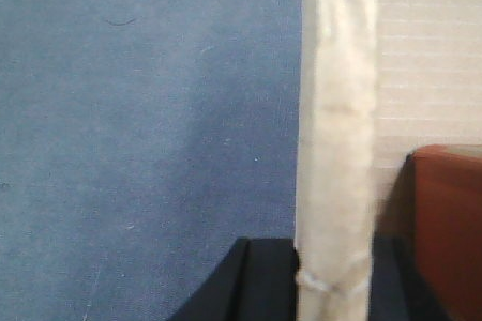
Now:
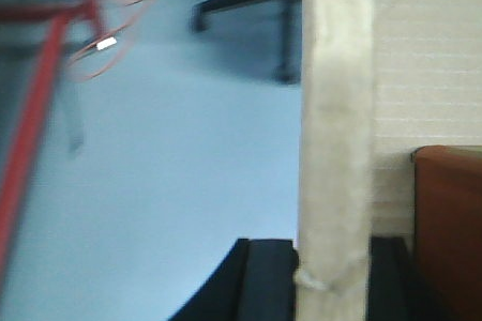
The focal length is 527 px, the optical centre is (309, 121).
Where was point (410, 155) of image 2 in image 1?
[408, 154]
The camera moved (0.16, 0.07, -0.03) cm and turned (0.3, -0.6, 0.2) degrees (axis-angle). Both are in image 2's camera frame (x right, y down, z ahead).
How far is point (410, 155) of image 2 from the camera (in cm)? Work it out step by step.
Same point in image 1: (408, 154)
Lens distortion: small
Corrected for the turn = (408, 154) rotated by (-0.3, 0.6, -0.2) degrees = (414, 156)
Parallax in x = 414 − 410 = 4 px, too small to triangulate
Depth by eye ≈ 24.3 cm
